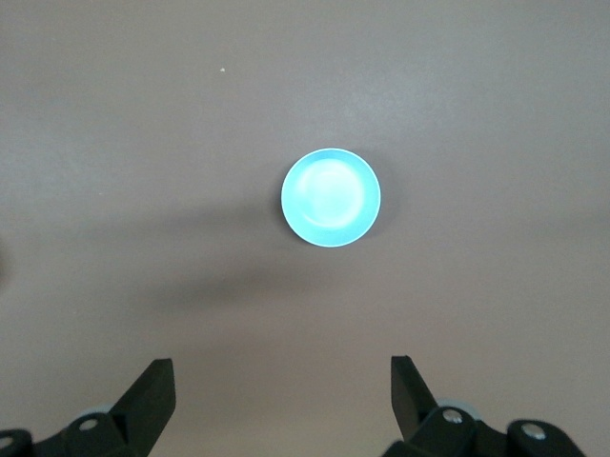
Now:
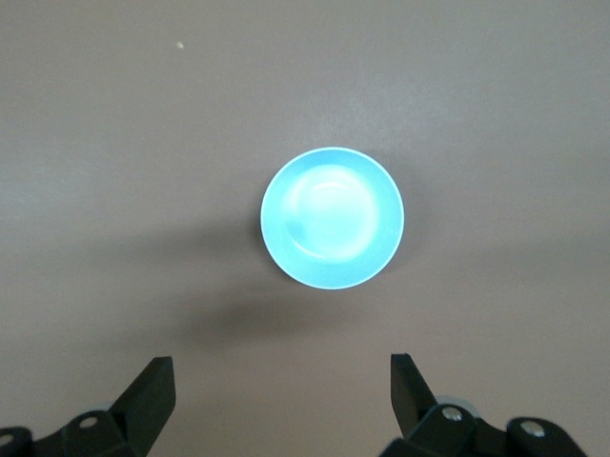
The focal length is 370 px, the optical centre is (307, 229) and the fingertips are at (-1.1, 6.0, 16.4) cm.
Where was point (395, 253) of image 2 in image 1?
[373, 223]
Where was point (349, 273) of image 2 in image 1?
[341, 237]
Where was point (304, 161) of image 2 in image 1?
[311, 157]
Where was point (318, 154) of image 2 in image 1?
[321, 152]
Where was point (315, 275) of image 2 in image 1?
[318, 238]
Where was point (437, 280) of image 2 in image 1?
[404, 244]
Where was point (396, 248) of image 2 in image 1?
[374, 220]
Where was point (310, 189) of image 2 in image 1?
[315, 177]
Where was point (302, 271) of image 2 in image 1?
[309, 235]
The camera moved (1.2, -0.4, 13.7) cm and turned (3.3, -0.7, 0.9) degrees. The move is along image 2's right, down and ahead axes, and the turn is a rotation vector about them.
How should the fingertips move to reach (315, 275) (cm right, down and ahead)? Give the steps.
Match in image 1: (318, 238)
Lens distortion: small
Corrected for the turn = (318, 238) rotated by (-3.3, 0.7, -0.9) degrees = (323, 259)
Parallax in y = 259 - 275 = -16 px
Pixels from centre = 259 - 229 = 30 px
Depth = (focal length * move down - pixels from centre * move ahead) / parallax = (370 * (-0.4) - 30 * 13.7) / (-16) = (-148 - 411) / (-16) = -559 / (-16) = 34.9 cm
Right of the camera = (x - centre x) * depth / focal length = (315 - 307) * 34.9 / 370 = 0.8 cm
Down from the camera = (y - centre y) * depth / focal length = (275 - 229) * 34.9 / 370 = 4.3 cm
From the fingertips = (right, down, depth) - fingertips = (0.8, 4.3, 34.9) - (-1.1, 6.0, 16.4) = (1.9, -1.7, 18.5) cm
Between the fingers? no
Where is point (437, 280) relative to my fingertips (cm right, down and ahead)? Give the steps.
Match in image 1: (404, 244)
Lens distortion: small
Corrected for the turn = (404, 244) rotated by (-3.3, 0.7, -0.9) degrees = (410, 264)
Parallax in x = 410 - 437 = -27 px
Pixels from centre = 410 - 307 = 103 px
Depth = (focal length * move right - pixels from centre * move ahead) / parallax = (370 * 1.2 - 103 * 13.7) / (-27) = (444 - 1411.1) / (-27) = -967.1 / (-27) = 35.8 cm
Right of the camera = (x - centre x) * depth / focal length = (437 - 307) * 35.8 / 370 = 12.6 cm
Down from the camera = (y - centre y) * depth / focal length = (280 - 229) * 35.8 / 370 = 4.9 cm
From the fingertips = (right, down, depth) - fingertips = (12.6, 4.9, 35.8) - (-1.1, 6.0, 16.4) = (13.7, -1.1, 19.4) cm
Between the fingers? no
